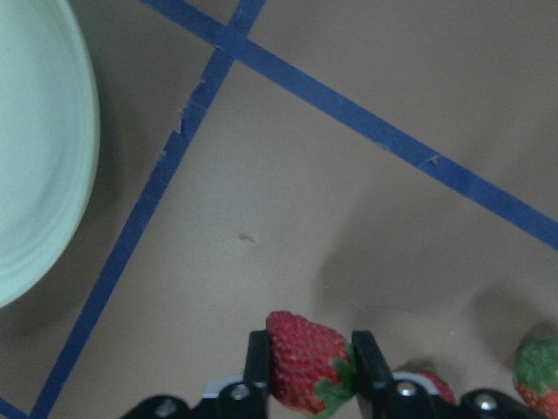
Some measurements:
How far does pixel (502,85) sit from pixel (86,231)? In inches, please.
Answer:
approx 7.7 inches
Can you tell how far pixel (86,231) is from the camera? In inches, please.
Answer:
It's 7.7 inches away.
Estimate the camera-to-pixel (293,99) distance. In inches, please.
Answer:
6.8 inches from the camera.
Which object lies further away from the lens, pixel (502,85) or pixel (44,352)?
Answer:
Pixel (44,352) is the more distant one.
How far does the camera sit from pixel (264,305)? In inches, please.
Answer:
Roughly 7.6 inches from the viewpoint.
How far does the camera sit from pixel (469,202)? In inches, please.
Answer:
6.7 inches, roughly.
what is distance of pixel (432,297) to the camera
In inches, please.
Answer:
The depth is 7.1 inches.
